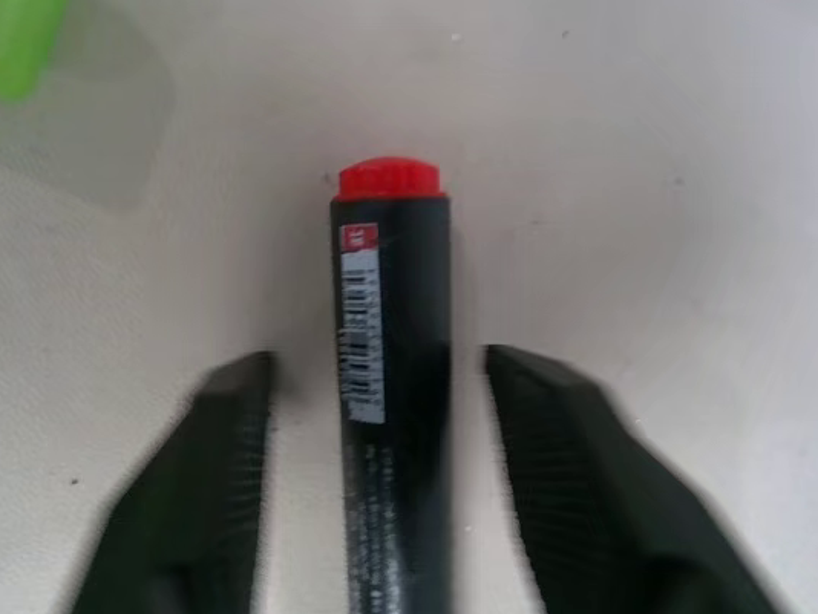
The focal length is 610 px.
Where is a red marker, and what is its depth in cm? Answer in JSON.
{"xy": [391, 409], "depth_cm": 9.0}
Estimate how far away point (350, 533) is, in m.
0.098
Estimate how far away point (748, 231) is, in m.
0.107
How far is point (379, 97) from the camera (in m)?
0.096
